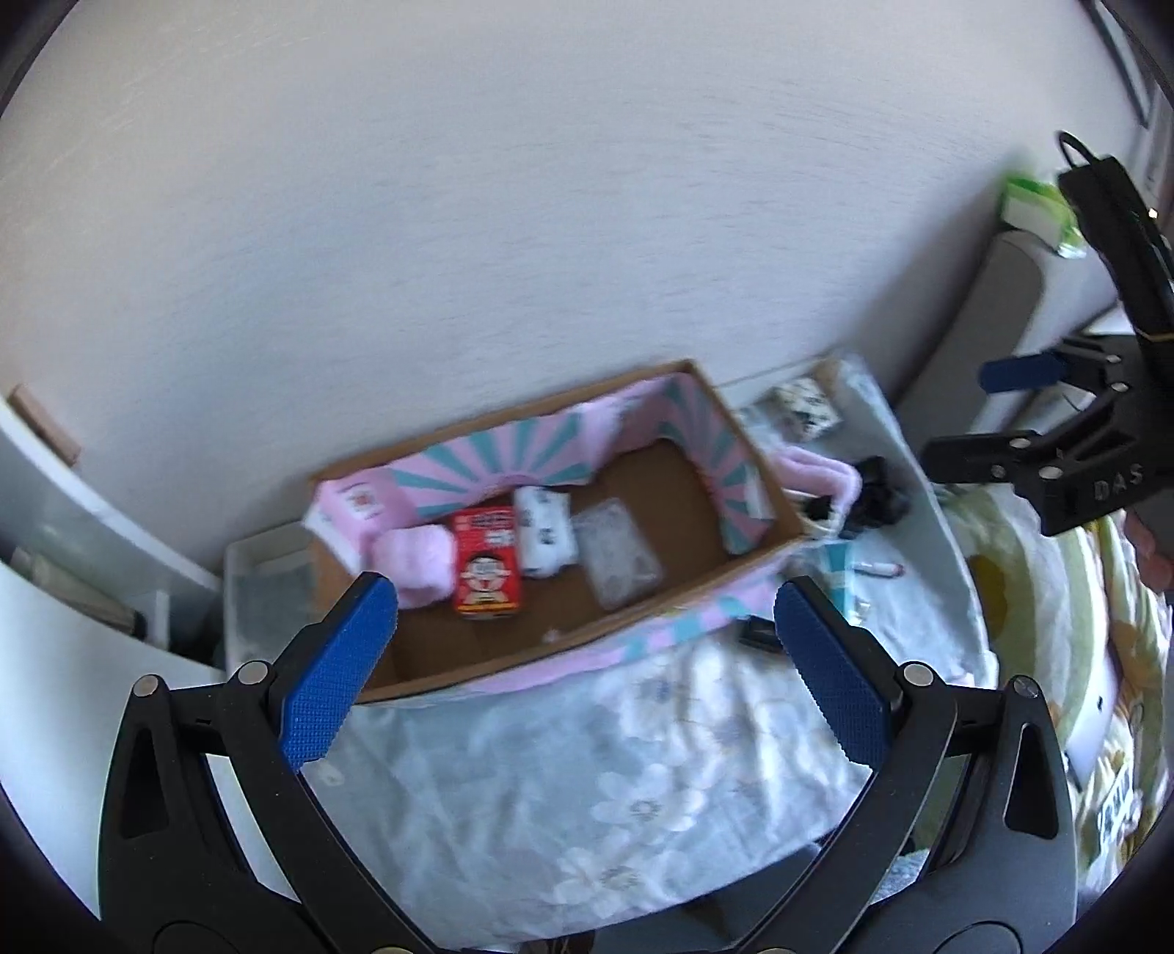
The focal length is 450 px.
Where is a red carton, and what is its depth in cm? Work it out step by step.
Pixel: (486, 569)
Edge pixels: (456, 562), (518, 559)
Span in the image = √((518 - 456)² + (562 - 559)²) = 62 px
Physical span ≈ 5.1 cm
Depth = focal length · physical span / span in the image = 450 · 5.1 / 62 = 37.0 cm
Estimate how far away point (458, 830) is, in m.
0.261
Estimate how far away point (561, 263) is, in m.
0.255
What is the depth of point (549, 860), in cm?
24.7
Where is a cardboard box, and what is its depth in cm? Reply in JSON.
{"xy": [588, 646], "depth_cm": 26.2}
